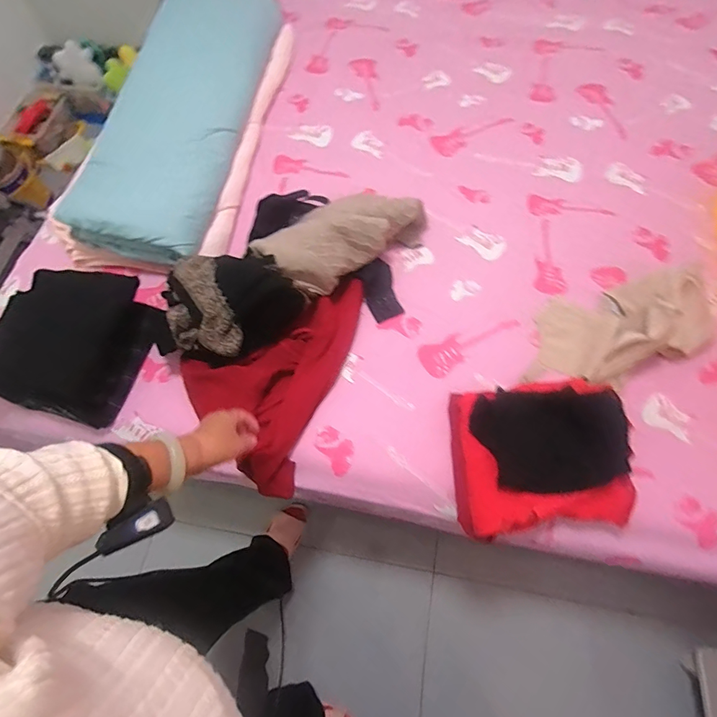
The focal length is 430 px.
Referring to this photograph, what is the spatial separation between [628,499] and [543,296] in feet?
1.413

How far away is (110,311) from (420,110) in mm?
929

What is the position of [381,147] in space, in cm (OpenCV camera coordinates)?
(6.0, -53.9, 109.7)

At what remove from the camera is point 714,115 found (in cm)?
110.7

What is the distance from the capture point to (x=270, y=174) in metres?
1.069

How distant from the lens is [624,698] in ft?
3.537

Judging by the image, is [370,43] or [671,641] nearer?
[671,641]

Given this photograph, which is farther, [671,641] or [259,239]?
[671,641]

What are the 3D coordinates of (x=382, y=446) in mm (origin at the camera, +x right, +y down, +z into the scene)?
(45, 164, 799)

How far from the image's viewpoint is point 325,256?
2.684 feet

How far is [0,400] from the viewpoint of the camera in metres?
0.809

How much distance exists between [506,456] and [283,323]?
0.473m

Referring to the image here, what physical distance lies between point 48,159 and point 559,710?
8.337 ft

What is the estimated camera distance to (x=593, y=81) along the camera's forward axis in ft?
3.840

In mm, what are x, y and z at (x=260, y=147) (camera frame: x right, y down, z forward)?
(-250, -536, 1090)

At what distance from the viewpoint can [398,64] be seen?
124.7 centimetres

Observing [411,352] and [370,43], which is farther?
[370,43]

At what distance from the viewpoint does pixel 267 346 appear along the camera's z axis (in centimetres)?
84.2

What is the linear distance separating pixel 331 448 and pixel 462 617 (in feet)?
2.367

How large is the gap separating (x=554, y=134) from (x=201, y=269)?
0.952 metres

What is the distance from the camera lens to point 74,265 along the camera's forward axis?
963 mm

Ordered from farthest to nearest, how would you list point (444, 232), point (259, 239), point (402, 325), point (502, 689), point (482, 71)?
point (482, 71) → point (502, 689) → point (444, 232) → point (402, 325) → point (259, 239)

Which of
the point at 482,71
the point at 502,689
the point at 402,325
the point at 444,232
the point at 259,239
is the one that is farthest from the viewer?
the point at 482,71
